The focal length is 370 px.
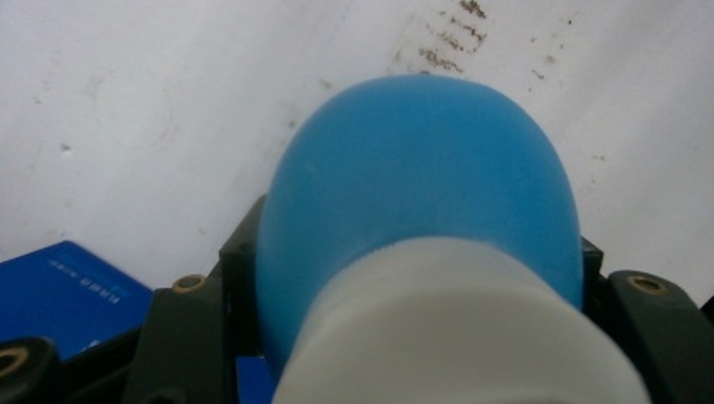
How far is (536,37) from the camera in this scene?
21.3 centimetres

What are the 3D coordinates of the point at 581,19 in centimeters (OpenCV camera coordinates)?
(13.2, -10.6, 21.0)

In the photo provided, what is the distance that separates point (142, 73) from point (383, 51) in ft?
0.491

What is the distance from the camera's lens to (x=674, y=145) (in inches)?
8.74

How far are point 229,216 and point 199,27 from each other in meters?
0.117

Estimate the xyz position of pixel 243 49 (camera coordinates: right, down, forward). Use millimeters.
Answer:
(-68, -92, 220)

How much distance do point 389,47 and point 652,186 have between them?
18.6 cm

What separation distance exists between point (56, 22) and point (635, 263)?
1.301 ft

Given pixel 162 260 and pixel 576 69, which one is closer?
pixel 576 69

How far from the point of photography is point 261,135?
0.753 ft

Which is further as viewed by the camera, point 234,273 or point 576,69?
point 576,69

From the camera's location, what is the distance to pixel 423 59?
8.56 inches

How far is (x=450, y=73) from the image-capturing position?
218mm

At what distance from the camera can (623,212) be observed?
23.1cm

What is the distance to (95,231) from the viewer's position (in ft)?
0.809

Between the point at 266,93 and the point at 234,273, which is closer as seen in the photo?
the point at 234,273

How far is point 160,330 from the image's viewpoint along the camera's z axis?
7.1cm
